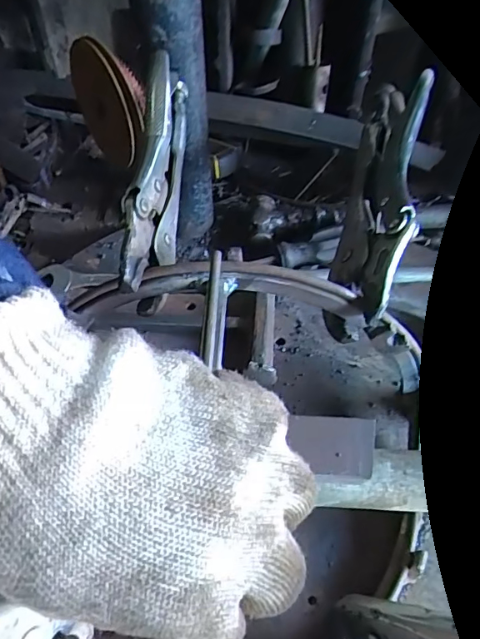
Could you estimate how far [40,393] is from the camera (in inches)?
5.58

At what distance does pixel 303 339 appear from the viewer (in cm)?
39.5

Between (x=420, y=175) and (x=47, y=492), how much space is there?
50.2cm

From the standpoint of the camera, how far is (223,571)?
0.468ft

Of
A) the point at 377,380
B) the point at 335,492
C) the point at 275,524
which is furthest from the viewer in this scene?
the point at 377,380

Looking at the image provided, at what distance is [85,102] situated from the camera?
453 millimetres

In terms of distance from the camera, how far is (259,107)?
1.679ft

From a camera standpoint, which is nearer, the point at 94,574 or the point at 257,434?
the point at 94,574

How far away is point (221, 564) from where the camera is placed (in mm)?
142

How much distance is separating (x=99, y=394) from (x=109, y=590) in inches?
2.01

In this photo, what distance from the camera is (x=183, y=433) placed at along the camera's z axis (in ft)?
0.495

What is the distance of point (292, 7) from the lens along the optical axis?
0.570 metres

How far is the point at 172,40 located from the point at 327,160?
0.211 metres

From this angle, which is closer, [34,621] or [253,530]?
[253,530]

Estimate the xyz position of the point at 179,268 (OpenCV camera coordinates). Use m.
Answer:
(-0.032, -0.027, 0.266)

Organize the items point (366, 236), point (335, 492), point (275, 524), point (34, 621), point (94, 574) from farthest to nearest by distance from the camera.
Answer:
1. point (366, 236)
2. point (335, 492)
3. point (34, 621)
4. point (275, 524)
5. point (94, 574)

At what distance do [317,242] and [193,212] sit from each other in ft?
0.400

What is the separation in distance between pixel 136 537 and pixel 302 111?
0.485 meters

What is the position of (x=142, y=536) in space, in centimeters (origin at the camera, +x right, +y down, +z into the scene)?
(-2.6, 5.7, 13.5)

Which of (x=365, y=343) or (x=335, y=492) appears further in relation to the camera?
(x=365, y=343)

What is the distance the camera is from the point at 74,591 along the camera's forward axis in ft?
0.437

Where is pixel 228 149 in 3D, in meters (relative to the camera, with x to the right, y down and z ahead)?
(-0.013, -0.193, 0.574)

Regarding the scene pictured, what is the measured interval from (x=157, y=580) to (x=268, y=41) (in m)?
0.599
